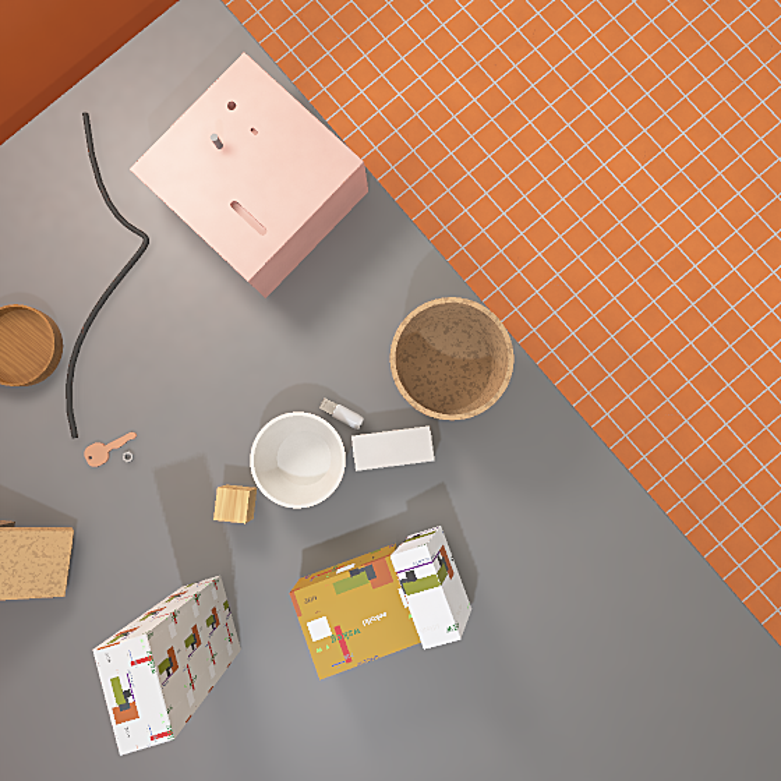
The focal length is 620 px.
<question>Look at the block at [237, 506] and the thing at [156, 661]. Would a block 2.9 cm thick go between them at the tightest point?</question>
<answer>yes</answer>
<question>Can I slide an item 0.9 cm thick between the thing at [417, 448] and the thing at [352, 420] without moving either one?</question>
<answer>no</answer>
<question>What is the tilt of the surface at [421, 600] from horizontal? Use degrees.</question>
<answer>15</answer>
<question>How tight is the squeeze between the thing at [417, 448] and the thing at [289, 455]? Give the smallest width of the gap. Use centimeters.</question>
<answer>0.9</answer>
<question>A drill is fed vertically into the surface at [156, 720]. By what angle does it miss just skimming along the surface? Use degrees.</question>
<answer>90</answer>
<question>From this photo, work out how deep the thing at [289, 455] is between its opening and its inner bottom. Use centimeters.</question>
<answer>3.7</answer>
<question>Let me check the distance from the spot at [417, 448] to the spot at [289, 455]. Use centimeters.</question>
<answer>13.2</answer>
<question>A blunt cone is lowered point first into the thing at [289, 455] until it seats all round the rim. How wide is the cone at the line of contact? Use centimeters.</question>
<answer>8.4</answer>
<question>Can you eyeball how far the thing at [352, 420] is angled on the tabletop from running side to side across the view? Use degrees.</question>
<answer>28</answer>
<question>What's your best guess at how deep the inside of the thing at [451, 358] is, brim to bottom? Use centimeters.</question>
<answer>6.9</answer>
